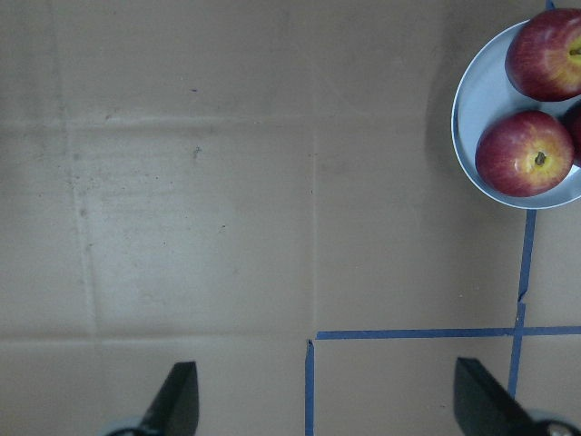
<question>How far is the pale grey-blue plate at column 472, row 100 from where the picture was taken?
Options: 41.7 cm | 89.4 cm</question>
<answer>41.7 cm</answer>
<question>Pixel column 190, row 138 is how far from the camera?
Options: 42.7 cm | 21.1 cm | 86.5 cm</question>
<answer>42.7 cm</answer>
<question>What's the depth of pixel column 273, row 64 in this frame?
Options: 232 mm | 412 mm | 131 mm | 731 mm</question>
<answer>412 mm</answer>
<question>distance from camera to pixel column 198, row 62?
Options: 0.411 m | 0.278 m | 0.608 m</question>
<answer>0.411 m</answer>
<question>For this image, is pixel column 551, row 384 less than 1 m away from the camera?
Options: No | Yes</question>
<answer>Yes</answer>
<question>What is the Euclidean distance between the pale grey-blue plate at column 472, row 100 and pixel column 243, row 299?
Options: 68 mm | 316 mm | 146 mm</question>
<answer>316 mm</answer>
